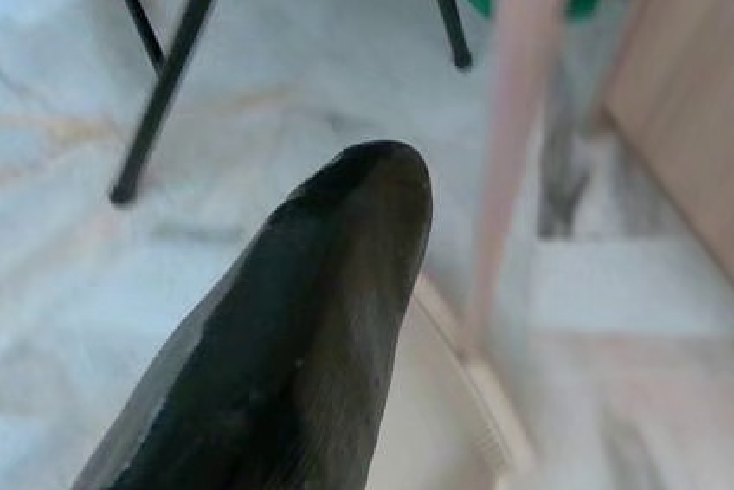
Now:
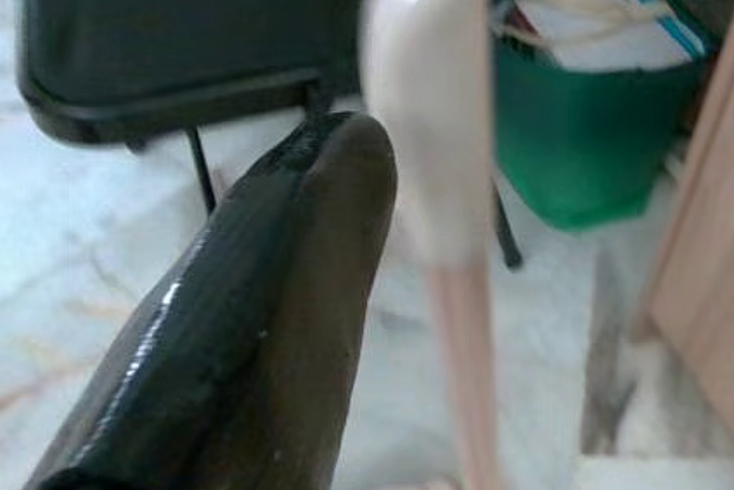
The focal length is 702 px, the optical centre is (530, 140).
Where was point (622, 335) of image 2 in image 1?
[574, 131]
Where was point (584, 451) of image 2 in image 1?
[541, 236]
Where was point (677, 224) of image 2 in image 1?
[641, 7]
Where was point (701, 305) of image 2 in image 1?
[661, 90]
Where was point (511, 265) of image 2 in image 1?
[460, 65]
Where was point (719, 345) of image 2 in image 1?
[677, 128]
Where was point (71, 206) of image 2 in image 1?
out of view
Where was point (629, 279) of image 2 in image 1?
[579, 77]
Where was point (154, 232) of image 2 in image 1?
[63, 38]
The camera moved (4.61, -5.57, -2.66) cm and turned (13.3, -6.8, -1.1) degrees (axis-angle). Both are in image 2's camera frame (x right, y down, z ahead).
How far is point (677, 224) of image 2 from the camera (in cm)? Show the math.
Match in image 1: (641, 7)
Lens distortion: small
Corrected for the turn = (641, 7) rotated by (-13.3, 6.8, 1.1) degrees = (727, 173)
Parallax in y = 173 - 224 = -51 px
Pixels from centre = 173 - 140 = 33 px
Depth = (focal length * move down - pixels from centre * move ahead) / parallax = (702 * (-5.57) - 33 * (-2.66)) / (-51) = (-3910.14 - (-87.78)) / (-51) = -3822.36 / (-51) = 74.9 cm
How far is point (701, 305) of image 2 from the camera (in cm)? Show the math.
Match in image 1: (661, 90)
Lens distortion: small
Corrected for the turn = (661, 90) rotated by (-13.3, 6.8, 1.1) degrees = (751, 259)
Parallax in x = 751 - 701 = 50 px
Pixels from centre = 751 - 530 = 221 px
Depth = (focal length * move right - pixels from centre * move ahead) / parallax = (702 * 4.61 - 221 * (-2.66)) / 50 = (3236.22 - (-587.86)) / 50 = 3824.08 / 50 = 76.5 cm
